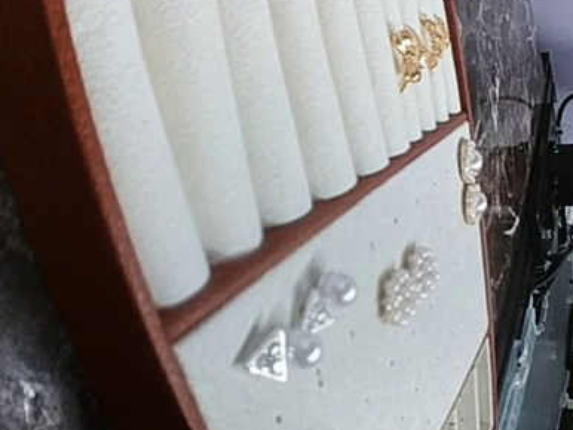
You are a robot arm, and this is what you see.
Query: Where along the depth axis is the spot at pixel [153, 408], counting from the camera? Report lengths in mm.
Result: 69 mm.
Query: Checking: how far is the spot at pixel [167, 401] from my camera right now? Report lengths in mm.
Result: Approximately 66 mm.
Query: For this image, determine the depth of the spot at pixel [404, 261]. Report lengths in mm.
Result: Around 127 mm.
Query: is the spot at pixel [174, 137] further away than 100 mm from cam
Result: No
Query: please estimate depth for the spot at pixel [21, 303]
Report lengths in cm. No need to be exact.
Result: Somewhere near 7 cm.
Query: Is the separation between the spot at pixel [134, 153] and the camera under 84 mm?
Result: Yes
